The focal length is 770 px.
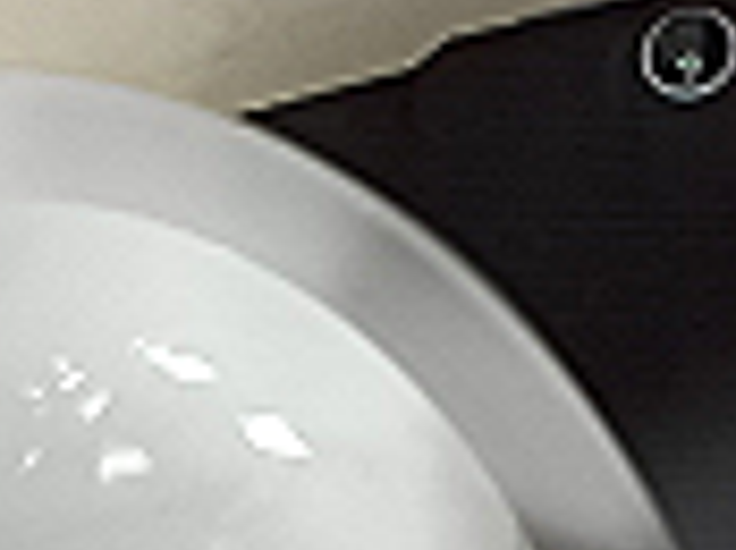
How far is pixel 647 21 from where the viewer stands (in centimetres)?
43.8

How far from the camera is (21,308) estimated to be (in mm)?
186

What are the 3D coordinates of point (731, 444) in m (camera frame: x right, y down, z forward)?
(0.182, 0.085, 0.366)

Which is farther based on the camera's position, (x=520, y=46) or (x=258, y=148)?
(x=520, y=46)

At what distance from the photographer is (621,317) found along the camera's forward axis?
1.321ft

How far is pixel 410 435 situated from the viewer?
16.8 centimetres

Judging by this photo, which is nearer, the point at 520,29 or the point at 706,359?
the point at 706,359

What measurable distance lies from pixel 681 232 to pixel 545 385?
30.6cm

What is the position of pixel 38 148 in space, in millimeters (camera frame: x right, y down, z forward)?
(-63, -25, 156)

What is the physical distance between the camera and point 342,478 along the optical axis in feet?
0.568

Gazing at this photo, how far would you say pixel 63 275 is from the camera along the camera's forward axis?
0.589 ft

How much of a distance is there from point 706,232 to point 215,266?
1.020ft

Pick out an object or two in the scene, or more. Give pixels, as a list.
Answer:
- glossy white bowl (105,410)

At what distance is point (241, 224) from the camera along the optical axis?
14.9cm

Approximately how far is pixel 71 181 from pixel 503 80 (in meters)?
0.357

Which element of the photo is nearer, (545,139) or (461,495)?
(461,495)

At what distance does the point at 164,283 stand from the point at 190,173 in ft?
0.116

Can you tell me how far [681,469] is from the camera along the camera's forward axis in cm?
37.3
